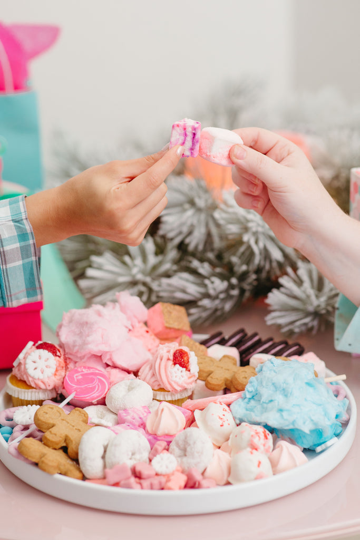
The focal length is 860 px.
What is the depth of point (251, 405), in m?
0.975
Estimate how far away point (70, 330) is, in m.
1.091
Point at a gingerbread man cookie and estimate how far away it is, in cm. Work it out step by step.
Location: (49, 458)
Edges: (19, 443), (83, 475)
Apparent span = sqrt((83 - 19)^2 + (475 - 443)^2) = 72 px
Actual span: about 7.6 cm
Distance = focal length * actual span / apparent span = 860 * 7.6 / 72 = 90.8 cm
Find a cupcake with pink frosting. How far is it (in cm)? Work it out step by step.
Location: (171, 373)
Edges: (165, 401), (177, 343)
Apparent span = sqrt((177 - 165)^2 + (401 - 343)^2) = 59 px
Actual span: about 7.2 cm
Distance = focal length * actual span / apparent span = 860 * 7.2 / 59 = 104.9 cm
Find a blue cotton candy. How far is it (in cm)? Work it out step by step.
Location: (291, 403)
Edges: (246, 386), (340, 423)
Apparent span = sqrt((340 - 246)^2 + (423 - 386)^2) = 101 px
Actual span: about 11.3 cm
Distance = focal length * actual span / apparent span = 860 * 11.3 / 101 = 96.2 cm
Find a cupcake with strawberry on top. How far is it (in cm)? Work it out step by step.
Location: (37, 374)
Edges: (15, 406), (55, 345)
Apparent span = sqrt((55 - 15)^2 + (406 - 345)^2) = 73 px
Actual span: about 9.0 cm
Distance = focal length * actual span / apparent span = 860 * 9.0 / 73 = 106.0 cm
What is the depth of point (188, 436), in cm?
91.6
